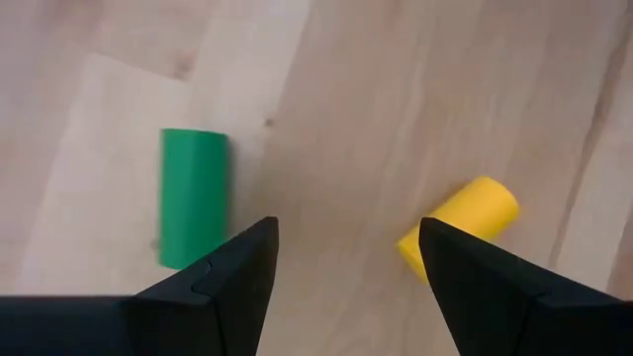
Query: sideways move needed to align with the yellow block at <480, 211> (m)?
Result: 0.071 m to the right
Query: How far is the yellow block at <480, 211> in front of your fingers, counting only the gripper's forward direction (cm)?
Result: roughly 5.0 cm
